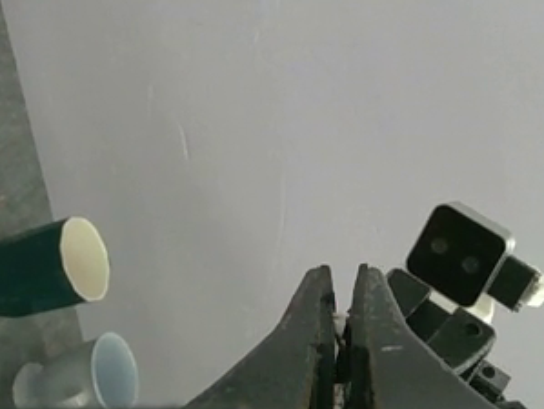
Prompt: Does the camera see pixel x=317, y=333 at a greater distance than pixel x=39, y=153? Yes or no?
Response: No

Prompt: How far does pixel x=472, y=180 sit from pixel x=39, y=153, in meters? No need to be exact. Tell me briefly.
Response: The 3D distance between pixel x=39, y=153 and pixel x=472, y=180 comes to 0.52 m.

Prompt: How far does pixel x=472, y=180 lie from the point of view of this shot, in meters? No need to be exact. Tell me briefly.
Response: From the viewpoint of this photo, pixel x=472, y=180 is 0.81 m away.

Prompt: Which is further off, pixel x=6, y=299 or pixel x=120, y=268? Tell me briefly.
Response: Of pixel x=6, y=299 and pixel x=120, y=268, the one sitting further away is pixel x=120, y=268.

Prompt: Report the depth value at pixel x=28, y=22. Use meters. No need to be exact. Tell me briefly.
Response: Along the camera's viewing axis, pixel x=28, y=22 is 0.93 m out.

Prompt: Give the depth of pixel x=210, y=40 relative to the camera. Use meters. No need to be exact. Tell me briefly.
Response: From the viewpoint of this photo, pixel x=210, y=40 is 0.89 m away.

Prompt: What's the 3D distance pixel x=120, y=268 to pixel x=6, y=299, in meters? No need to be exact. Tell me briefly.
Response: Taking depth into account, pixel x=120, y=268 and pixel x=6, y=299 are 0.22 m apart.

